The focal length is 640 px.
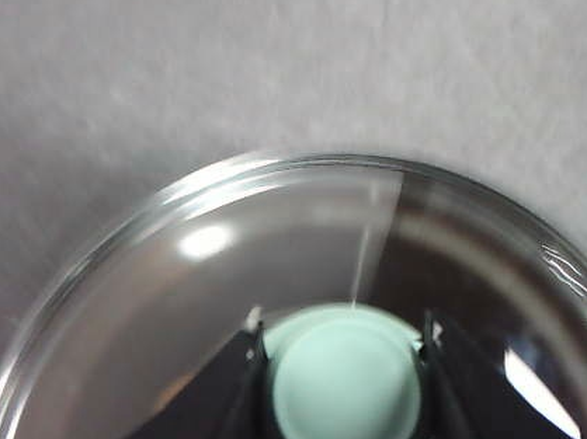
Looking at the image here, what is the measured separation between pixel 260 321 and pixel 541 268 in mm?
83

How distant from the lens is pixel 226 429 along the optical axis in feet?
0.301

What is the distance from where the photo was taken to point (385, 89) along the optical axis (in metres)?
0.371

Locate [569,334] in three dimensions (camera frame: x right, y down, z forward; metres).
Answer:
(0.070, 0.029, 0.160)

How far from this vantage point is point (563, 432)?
0.260ft

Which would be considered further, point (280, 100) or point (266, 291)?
point (280, 100)

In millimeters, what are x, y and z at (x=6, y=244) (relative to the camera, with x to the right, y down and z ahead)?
(-144, 12, 337)

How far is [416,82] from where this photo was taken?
37.3cm

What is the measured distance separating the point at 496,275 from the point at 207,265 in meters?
0.078

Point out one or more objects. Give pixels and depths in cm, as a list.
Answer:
- lid (165, 310): 17.1 cm

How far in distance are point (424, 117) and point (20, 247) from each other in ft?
0.743

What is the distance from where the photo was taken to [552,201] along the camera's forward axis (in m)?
0.336

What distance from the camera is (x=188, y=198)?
0.564 ft

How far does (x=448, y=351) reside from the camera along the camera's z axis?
10.2cm

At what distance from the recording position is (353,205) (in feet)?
0.584

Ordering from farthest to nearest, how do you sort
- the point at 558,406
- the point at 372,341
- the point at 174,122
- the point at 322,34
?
the point at 322,34, the point at 174,122, the point at 558,406, the point at 372,341

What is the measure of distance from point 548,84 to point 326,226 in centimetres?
25.1

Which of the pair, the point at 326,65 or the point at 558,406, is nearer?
the point at 558,406
